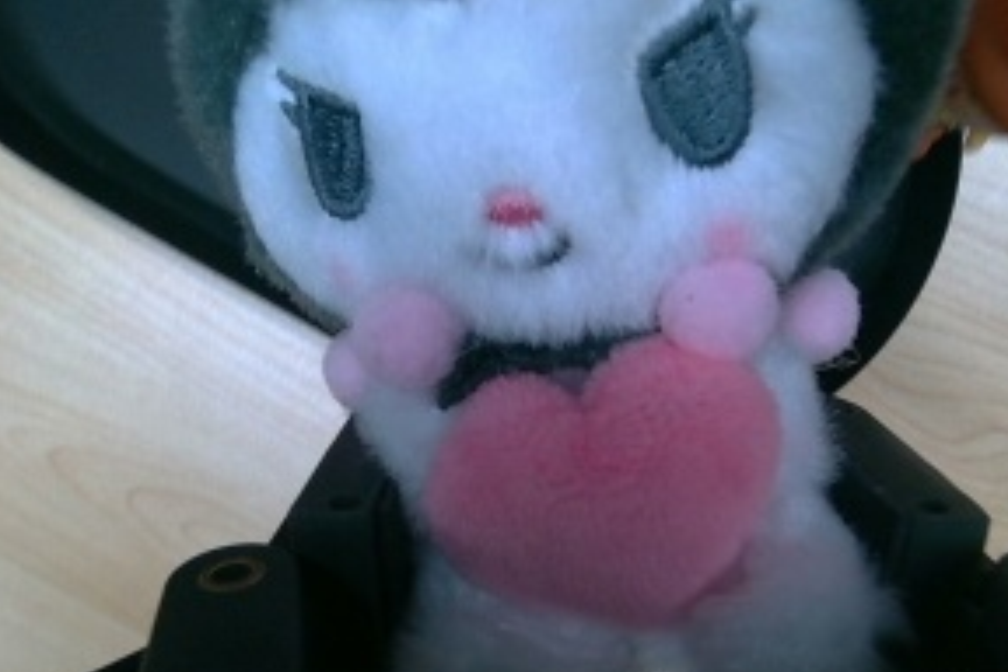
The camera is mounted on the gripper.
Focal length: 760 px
<question>With the gripper fingers opening to 1 cm, is the pink heart narrow enough to fit between them? Return JSON.</question>
<answer>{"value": false}</answer>
<question>Toward the pink heart, does the small plush toy need to move up or down in the image? Return JSON.</question>
<answer>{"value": "down"}</answer>
